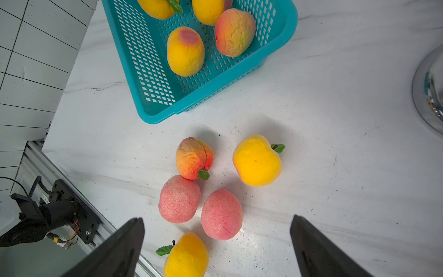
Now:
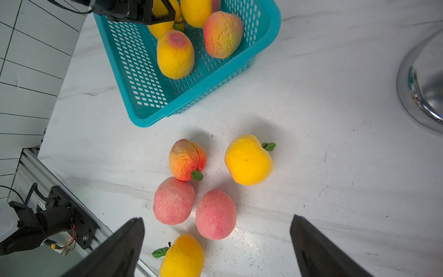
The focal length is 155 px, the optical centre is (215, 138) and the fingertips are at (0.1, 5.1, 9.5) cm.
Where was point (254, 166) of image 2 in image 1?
[264, 168]
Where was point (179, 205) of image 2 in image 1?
[185, 204]
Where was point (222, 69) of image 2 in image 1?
[235, 68]
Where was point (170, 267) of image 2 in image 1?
[175, 266]
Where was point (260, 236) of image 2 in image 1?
[266, 238]
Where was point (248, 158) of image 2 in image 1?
[257, 159]
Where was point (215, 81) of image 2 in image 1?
[226, 80]
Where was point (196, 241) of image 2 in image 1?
[200, 240]
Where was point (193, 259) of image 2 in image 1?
[197, 259]
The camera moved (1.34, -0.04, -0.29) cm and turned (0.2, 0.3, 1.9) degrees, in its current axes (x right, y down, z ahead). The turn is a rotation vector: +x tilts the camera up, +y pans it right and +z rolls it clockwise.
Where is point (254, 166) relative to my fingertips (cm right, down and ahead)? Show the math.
In image 1: (264, 168)
Lens distortion: small
With the camera's turn undone = (264, 168) rotated by (-0.2, -0.3, -1.9) degrees = (264, 167)
Shift in x = 264 - 254 = 10 px
Pixels from centre = 264 - 215 = 49 px
Depth = (focal length * move right - pixels from centre * move ahead) / shift = (155 * 1.34 - 49 * (-0.29)) / 10 = (207.7 - (-14.21)) / 10 = 221.91 / 10 = 22.2 cm
Right of the camera: about 5.6 cm
Down from the camera: about 3.8 cm
From the fingertips = (right, down, depth) - fingertips = (5.6, 3.8, 22.2) - (0.1, 5.1, 9.5) = (5.5, -1.3, 12.7) cm
Between the fingers? no
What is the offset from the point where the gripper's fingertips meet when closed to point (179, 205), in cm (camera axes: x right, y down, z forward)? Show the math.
In image 1: (185, 204)
Lens distortion: small
With the camera's turn undone = (185, 204) rotated by (-0.2, -0.3, -1.9) degrees = (186, 206)
Shift in x = 186 - 179 = 7 px, too small to triangulate
Depth by eye: about 26.7 cm
Right of the camera: about -6.2 cm
Down from the camera: about 10.8 cm
From the fingertips = (right, down, depth) - fingertips = (-6.2, 10.8, 26.7) - (0.1, 5.1, 9.5) = (-6.3, 5.7, 17.2) cm
Between the fingers? no
